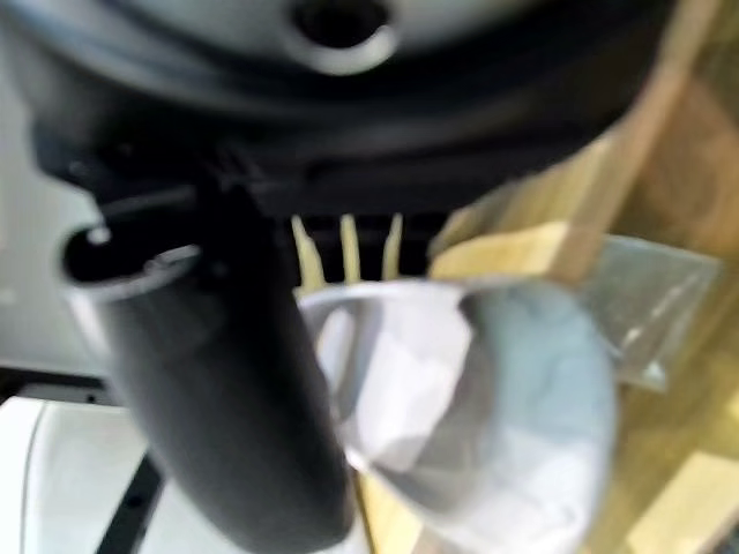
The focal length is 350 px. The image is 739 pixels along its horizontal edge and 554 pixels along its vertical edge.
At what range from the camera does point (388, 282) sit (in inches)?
5.14

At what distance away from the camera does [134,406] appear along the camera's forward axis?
0.062 metres

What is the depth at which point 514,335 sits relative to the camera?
119 mm

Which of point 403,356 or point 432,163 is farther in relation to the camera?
point 403,356

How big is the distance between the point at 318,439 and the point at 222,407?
0.085 feet

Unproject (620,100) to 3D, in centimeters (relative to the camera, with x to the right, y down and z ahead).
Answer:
(3.6, -2.7, 5.0)

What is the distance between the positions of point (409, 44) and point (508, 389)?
0.114m

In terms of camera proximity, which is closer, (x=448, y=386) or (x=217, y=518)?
(x=217, y=518)

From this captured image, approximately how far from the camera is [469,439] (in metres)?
0.128

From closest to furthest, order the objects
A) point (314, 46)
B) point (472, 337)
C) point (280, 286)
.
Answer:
point (314, 46) < point (280, 286) < point (472, 337)

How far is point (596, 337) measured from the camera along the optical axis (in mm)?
114

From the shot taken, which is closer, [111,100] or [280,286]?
[111,100]

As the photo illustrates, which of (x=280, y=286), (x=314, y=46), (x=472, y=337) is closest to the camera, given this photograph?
(x=314, y=46)

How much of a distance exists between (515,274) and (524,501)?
0.080 meters

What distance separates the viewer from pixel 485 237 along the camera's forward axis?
5.62 inches

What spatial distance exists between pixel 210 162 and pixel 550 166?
5.5 cm

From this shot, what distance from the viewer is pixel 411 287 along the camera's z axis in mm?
125

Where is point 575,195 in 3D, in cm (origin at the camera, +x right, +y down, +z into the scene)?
(6.2, -2.8, 10.5)

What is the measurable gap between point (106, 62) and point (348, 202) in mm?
38

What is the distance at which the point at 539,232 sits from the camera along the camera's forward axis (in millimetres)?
117

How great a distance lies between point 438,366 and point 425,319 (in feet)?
0.058

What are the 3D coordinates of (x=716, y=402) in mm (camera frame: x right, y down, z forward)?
(193, 64, 192)

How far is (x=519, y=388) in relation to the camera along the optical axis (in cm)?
12.4
